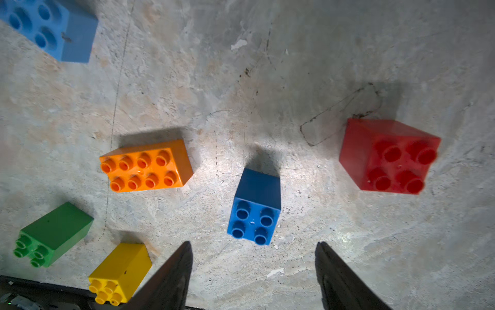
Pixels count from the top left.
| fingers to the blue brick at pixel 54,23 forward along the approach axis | 6.1 cm |
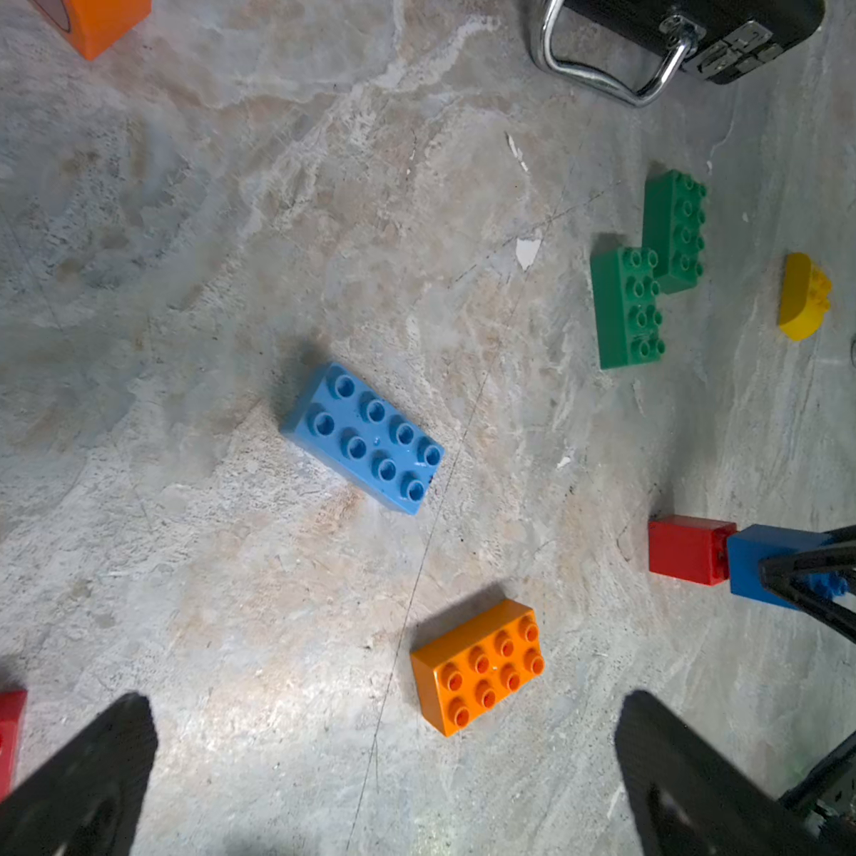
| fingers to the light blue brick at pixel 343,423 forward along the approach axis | 10.8 cm |
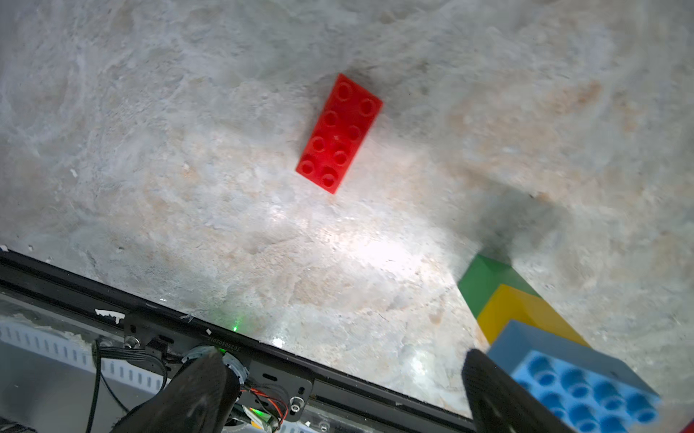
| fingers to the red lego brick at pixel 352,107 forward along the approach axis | 10.1 cm |
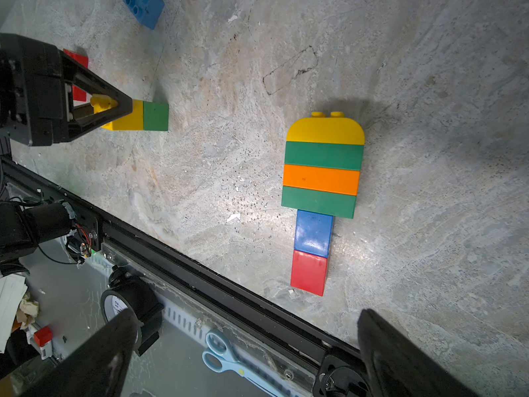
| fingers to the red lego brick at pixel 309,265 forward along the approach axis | 10.2 cm |
